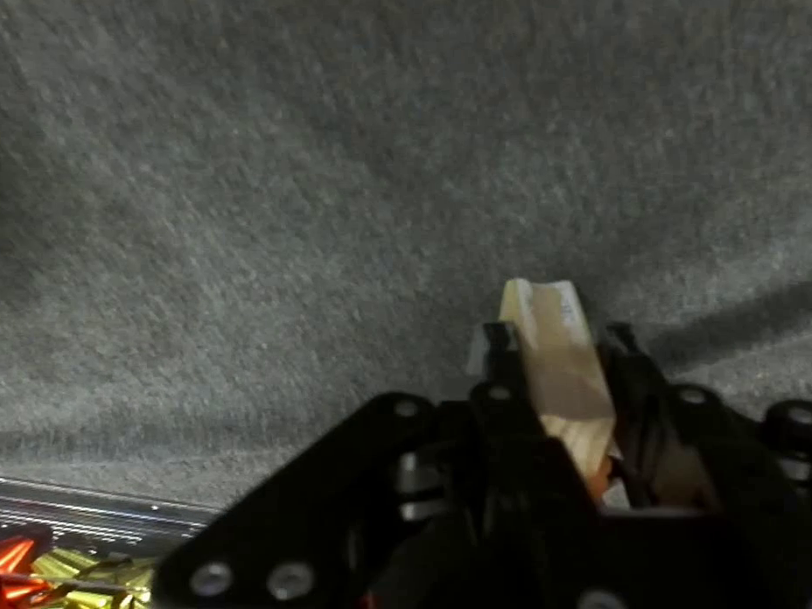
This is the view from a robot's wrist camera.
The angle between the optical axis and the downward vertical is 40 degrees.
